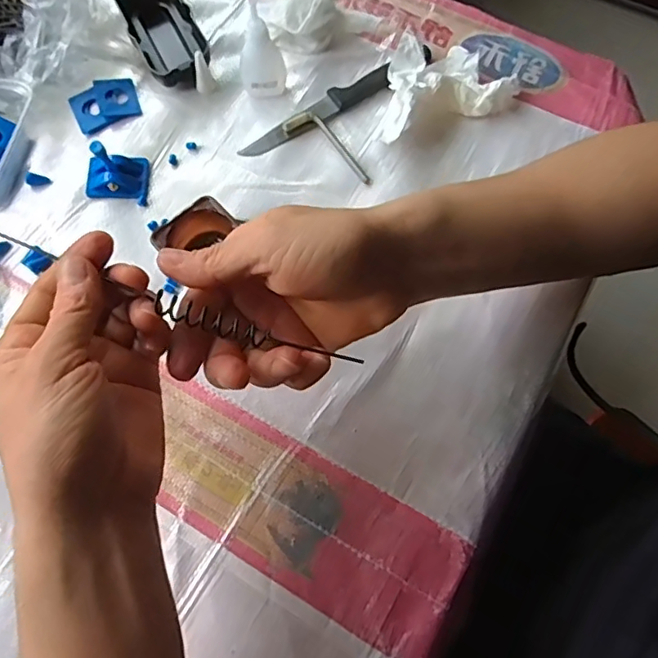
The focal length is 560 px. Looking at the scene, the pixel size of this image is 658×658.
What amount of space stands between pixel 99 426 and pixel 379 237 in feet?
0.490

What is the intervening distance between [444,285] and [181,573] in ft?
0.726

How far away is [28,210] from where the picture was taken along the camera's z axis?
1.355ft

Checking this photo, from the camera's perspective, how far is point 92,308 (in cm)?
25.2

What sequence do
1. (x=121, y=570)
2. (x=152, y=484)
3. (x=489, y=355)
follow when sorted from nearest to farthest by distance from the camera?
1. (x=121, y=570)
2. (x=152, y=484)
3. (x=489, y=355)

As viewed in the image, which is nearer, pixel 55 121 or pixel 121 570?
pixel 121 570

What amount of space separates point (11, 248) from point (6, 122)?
0.108 metres

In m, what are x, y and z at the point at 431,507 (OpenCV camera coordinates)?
(0.060, 0.105, 0.337)

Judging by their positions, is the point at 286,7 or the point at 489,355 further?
the point at 286,7

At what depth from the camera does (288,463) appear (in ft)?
1.138

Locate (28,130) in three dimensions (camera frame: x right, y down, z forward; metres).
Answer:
(-0.243, -0.161, 0.442)

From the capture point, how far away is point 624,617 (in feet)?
1.085

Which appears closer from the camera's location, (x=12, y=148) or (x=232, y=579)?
(x=232, y=579)

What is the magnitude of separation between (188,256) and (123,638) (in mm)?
163

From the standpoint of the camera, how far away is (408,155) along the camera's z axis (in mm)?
431

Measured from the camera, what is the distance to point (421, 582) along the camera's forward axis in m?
0.324

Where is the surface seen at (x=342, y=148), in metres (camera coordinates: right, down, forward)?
(0.010, -0.140, 0.427)

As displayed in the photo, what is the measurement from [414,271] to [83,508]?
0.606ft

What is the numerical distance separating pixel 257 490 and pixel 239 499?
0.012 meters

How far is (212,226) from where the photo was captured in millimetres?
408

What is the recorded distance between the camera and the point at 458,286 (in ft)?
1.012

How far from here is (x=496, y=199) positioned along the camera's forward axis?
29.6 centimetres

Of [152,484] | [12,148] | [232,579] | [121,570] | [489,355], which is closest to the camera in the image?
[121,570]
